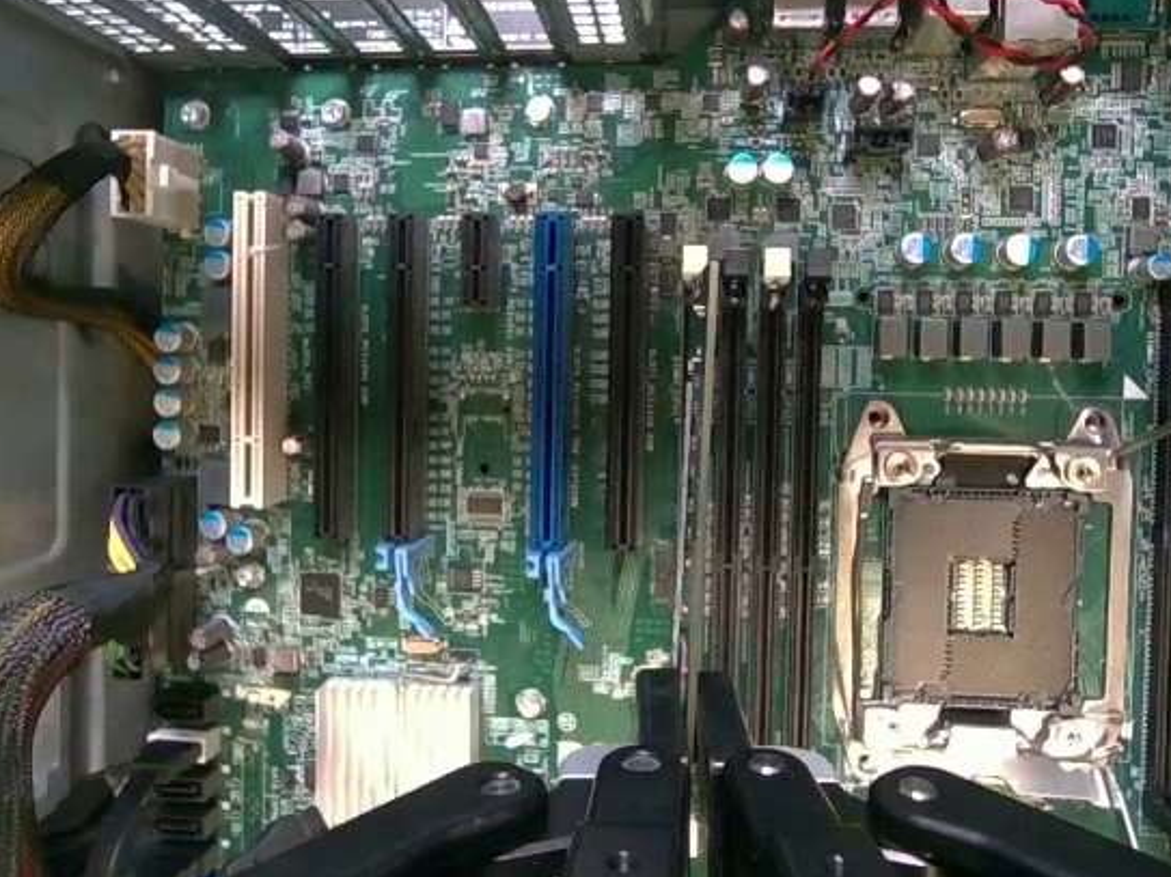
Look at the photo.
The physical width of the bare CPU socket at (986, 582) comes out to 1.9in.
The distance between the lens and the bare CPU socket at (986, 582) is 8.9in.
